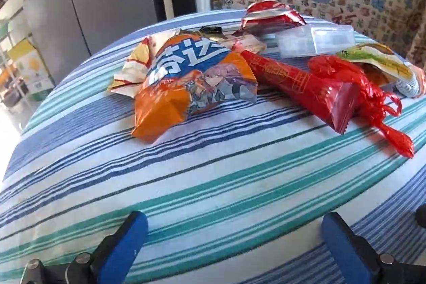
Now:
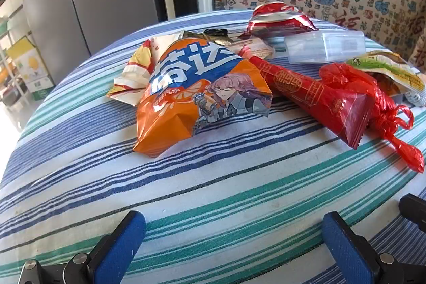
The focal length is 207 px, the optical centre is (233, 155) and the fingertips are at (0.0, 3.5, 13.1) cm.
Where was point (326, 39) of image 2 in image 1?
[315, 33]
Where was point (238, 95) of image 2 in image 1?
[225, 81]
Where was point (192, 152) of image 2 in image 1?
[186, 138]
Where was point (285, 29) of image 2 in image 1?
[277, 26]
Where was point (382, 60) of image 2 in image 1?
[369, 51]
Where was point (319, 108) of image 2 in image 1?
[305, 96]
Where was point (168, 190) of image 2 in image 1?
[163, 172]
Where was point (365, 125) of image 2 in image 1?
[351, 111]
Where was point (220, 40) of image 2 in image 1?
[214, 37]
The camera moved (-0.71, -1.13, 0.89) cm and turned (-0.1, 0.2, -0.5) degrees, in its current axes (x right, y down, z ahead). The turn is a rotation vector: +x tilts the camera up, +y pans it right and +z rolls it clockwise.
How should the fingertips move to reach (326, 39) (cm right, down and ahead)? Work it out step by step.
Match in image 1: (315, 33)
Lens distortion: too large to triangulate
Estimated depth ~ 16.6 cm
Right of the camera ~ 9.2 cm
Down from the camera ~ -11.3 cm
Offset = (right, down, depth) - fingertips = (9.2, -11.3, 16.6) - (0.0, 3.5, 13.1) = (9.2, -14.8, 3.5) cm
If I closed now, would that point be between the fingertips? no
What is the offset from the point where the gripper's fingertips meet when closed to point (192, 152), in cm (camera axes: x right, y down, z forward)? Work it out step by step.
Match in image 1: (186, 138)
Lens distortion: small
Without the rotation = (186, 138) rotated by (0.1, -0.2, 0.5) degrees = (185, 137)
Parallax in y = 137 - 152 = -15 px
Pixels from centre = 137 - 155 = -18 px
Depth = (focal length * move down - pixels from centre * move ahead) / parallax = (207 * (-1.13) - (-18) * 0.89) / (-15) = (-233.91 - (-16.02)) / (-15) = -217.89 / (-15) = 14.5 cm
Right of the camera = (x - centre x) * depth / focal length = (192 - 233) * 14.5 / 207 = -2.9 cm
Down from the camera = (y - centre y) * depth / focal length = (152 - 155) * 14.5 / 207 = -0.2 cm
Offset = (right, down, depth) - fingertips = (-2.9, -0.2, 14.5) - (0.0, 3.5, 13.1) = (-2.9, -3.7, 1.4) cm
If I closed now, would that point be between the fingertips? no
